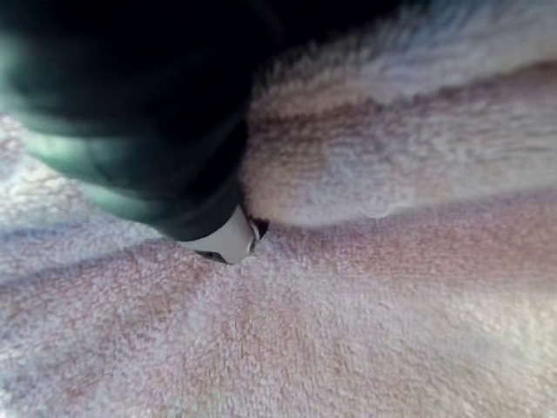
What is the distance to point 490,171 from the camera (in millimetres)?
81

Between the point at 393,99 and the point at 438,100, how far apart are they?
11mm

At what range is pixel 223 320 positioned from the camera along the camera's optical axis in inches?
4.29

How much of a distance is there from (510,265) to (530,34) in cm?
9.4

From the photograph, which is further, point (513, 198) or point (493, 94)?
point (513, 198)

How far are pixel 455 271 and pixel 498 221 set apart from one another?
2.7cm

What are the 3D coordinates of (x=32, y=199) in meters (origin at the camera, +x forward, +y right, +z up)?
(0.094, -0.086, 0.007)

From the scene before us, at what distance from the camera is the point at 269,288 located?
0.110 metres

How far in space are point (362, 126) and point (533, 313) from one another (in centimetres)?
11.0

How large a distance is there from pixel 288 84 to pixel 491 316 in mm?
124

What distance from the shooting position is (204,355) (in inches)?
4.13

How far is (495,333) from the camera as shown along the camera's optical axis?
0.357 feet

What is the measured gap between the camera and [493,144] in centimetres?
7.4

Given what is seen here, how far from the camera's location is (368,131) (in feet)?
0.250

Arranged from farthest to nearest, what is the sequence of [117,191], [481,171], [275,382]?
[275,382] > [481,171] > [117,191]

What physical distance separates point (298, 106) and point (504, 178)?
69 mm

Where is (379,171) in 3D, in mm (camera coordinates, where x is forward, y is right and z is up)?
(84, 35, 15)

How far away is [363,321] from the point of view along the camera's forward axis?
4.23 inches

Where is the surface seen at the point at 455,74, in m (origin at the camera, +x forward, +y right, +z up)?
(0.061, 0.043, 0.033)

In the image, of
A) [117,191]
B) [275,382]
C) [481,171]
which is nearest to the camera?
[117,191]

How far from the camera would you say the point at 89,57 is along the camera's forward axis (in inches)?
1.25

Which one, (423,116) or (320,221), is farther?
(320,221)

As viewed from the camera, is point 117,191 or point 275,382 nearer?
point 117,191
